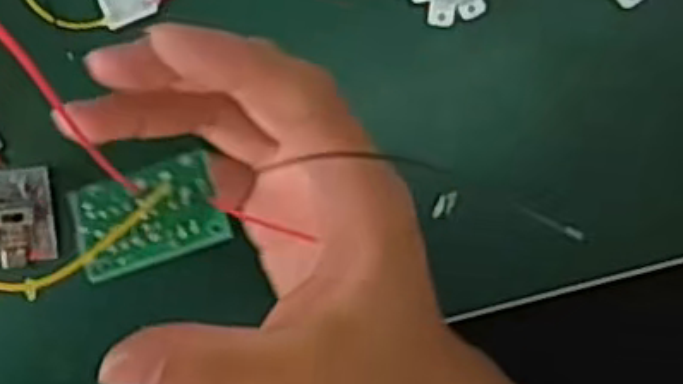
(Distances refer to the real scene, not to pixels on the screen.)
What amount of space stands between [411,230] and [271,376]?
5.8cm

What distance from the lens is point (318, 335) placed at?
29.2cm

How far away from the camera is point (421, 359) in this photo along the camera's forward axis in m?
0.33

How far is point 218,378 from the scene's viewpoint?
0.924 feet

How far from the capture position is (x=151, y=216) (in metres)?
0.26

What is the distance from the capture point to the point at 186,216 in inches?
10.16

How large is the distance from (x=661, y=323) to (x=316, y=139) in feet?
1.16

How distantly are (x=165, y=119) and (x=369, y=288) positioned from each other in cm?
7.9

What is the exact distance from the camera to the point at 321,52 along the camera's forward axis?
410 millimetres

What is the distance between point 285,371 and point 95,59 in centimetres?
9.8

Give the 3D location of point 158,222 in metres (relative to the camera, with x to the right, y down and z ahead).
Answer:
(-0.044, 0.007, 0.258)

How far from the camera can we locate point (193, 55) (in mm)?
263

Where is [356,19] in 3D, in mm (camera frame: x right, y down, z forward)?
(5, -66, 407)

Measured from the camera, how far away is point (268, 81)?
0.27 metres

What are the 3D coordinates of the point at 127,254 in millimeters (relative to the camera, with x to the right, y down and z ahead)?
(-51, 15, 253)

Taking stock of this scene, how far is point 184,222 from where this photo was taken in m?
0.26
